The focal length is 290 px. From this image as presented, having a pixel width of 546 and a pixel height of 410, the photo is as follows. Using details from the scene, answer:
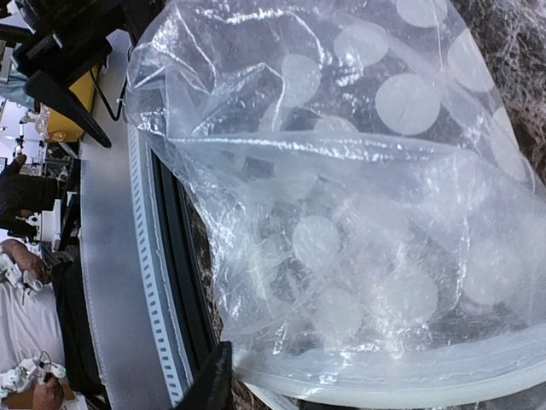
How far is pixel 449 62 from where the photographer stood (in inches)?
4.17

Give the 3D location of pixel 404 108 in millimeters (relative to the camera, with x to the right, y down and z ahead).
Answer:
(63, -44, 118)

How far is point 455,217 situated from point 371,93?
0.227ft

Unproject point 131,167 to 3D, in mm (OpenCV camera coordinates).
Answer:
(-186, -53, 377)

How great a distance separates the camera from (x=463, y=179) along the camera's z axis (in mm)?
106

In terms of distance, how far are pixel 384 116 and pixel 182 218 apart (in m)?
0.21

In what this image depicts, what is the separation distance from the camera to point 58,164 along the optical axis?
9.637 feet

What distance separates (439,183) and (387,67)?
0.06 metres

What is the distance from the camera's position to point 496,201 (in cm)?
9.7

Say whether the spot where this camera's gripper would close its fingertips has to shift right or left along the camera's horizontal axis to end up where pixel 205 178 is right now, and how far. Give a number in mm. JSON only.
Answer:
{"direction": "left", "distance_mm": 41}

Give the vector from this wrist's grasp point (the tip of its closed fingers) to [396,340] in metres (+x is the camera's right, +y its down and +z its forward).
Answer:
(0.064, 0.014, 0.030)

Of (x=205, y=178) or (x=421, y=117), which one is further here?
(x=205, y=178)

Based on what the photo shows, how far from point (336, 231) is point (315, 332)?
0.192ft

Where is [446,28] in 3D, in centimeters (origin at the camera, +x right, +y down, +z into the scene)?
(8.7, -8.5, 10.4)

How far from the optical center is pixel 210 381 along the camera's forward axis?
0.219 ft

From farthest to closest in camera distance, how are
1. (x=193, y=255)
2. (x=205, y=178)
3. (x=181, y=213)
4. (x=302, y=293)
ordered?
(x=181, y=213) → (x=193, y=255) → (x=205, y=178) → (x=302, y=293)

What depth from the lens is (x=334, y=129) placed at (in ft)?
0.46

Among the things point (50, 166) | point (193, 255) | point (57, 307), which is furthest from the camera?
point (50, 166)

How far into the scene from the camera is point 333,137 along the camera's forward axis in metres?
0.14

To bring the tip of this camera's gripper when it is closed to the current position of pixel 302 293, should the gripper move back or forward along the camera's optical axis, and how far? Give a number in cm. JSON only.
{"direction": "forward", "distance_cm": 7.0}

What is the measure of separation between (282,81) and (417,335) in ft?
0.50

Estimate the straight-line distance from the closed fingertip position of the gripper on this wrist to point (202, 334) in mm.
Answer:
170

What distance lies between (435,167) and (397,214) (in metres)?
0.03

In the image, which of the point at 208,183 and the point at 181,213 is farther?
the point at 181,213

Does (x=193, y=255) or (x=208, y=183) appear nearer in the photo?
(x=208, y=183)

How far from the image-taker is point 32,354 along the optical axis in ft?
1.94

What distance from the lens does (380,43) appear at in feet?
0.40
